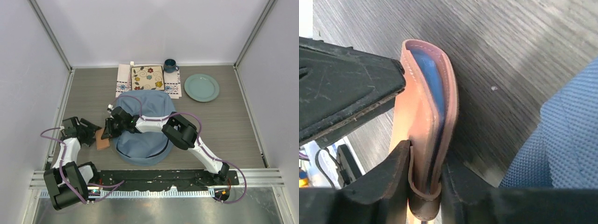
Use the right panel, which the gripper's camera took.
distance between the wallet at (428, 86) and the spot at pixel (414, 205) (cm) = 5.6
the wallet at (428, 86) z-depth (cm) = 11.7
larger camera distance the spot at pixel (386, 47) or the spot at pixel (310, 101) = spot at pixel (386, 47)
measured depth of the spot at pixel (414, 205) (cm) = 11.2
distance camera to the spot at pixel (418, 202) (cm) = 11.1
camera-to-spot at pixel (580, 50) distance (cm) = 8.7
